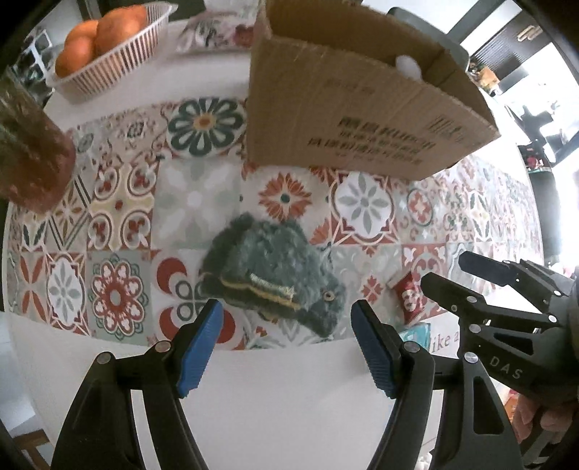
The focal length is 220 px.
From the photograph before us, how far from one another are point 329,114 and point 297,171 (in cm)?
9.7

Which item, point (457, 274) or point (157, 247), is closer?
point (157, 247)

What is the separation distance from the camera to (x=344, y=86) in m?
0.110

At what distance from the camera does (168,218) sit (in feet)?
0.659

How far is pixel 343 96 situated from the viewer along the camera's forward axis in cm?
11.9

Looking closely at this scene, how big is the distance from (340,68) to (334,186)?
0.148 meters

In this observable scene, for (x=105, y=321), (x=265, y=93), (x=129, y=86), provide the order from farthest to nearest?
(x=129, y=86) → (x=105, y=321) → (x=265, y=93)

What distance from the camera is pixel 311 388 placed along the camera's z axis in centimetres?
20.4

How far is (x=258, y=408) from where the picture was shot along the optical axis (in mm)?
190

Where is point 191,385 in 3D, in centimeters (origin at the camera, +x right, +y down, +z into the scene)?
(-3.7, 5.4, 6.8)

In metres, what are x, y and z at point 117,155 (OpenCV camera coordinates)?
(-0.206, -0.110, 0.196)

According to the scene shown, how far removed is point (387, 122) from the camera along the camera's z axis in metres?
0.142

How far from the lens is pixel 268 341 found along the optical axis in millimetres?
204

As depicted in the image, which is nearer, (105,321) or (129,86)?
(105,321)

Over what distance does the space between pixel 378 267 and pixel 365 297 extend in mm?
36

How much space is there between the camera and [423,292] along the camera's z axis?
0.139 meters

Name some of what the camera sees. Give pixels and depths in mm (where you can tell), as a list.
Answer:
- brownish glass jar [29,156]
- fuzzy grey-green pouch [275,275]: 163 mm

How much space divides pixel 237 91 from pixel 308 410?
1.307ft
